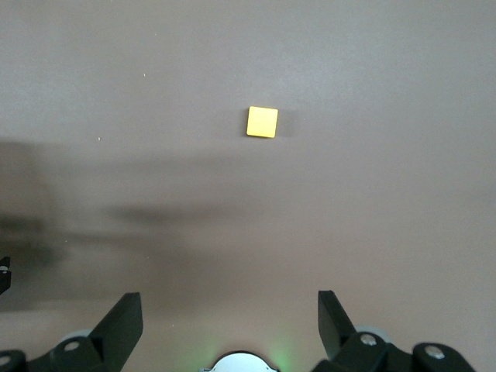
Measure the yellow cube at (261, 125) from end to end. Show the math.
True size ~ 5.0 cm
Opposite edges: (260, 136), (263, 108)
Size in pixels = sqrt((263 - 260)**2 + (136 - 108)**2) = 28 px
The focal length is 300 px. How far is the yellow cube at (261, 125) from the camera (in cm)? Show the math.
Distance from the camera = focal length * true size / size in pixels = 300 * 5.0 / 28 = 53.6 cm
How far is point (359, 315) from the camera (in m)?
0.677
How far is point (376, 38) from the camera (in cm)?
53.5
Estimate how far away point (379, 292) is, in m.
0.662
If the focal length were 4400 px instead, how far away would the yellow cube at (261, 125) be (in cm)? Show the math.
Distance from the camera = focal length * true size / size in pixels = 4400 * 5.0 / 28 = 785.7 cm
